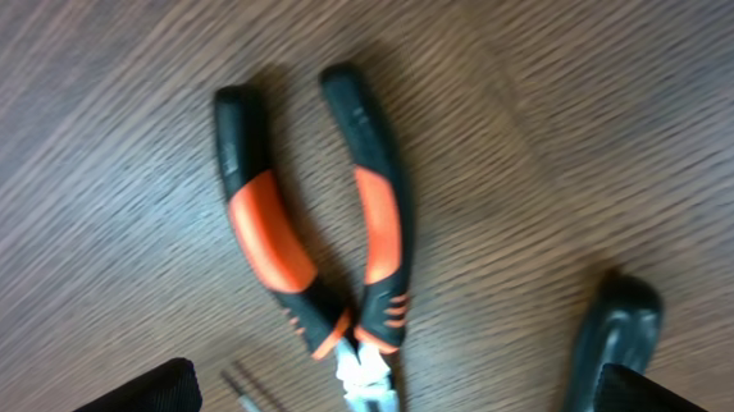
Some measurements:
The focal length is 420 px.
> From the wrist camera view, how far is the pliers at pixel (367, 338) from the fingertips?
4.3 centimetres
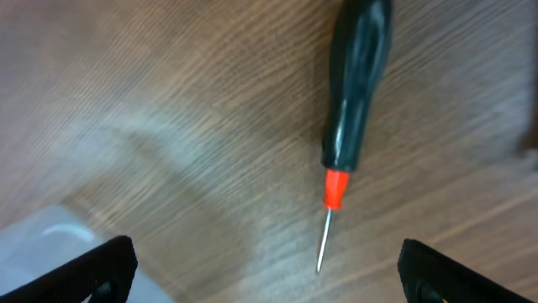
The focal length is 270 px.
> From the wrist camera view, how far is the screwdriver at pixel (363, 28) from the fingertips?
8.9 centimetres
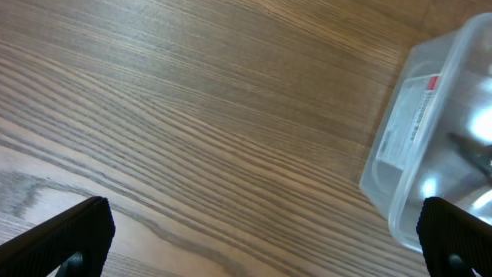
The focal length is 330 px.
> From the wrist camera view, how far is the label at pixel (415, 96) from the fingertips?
21.0 centimetres
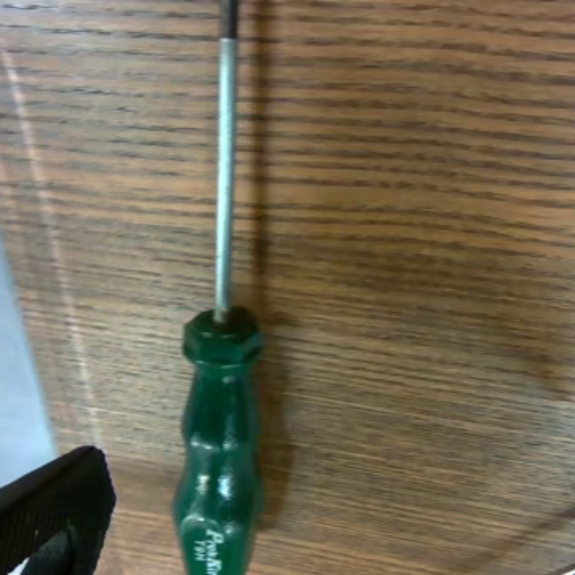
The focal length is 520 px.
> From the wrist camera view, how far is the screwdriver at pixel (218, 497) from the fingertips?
3.8 centimetres
